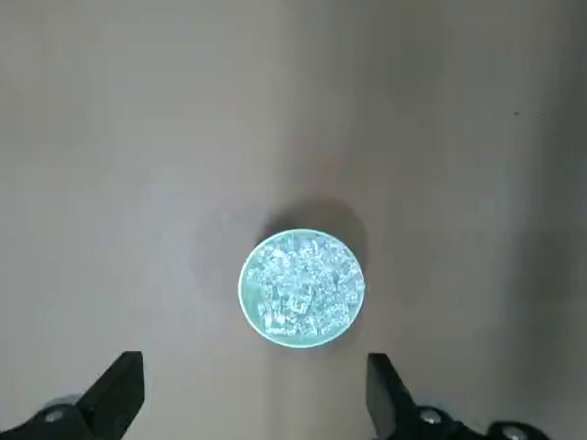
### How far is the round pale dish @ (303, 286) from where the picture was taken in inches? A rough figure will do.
17 inches

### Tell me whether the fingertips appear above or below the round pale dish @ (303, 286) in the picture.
below

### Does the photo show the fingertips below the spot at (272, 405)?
no

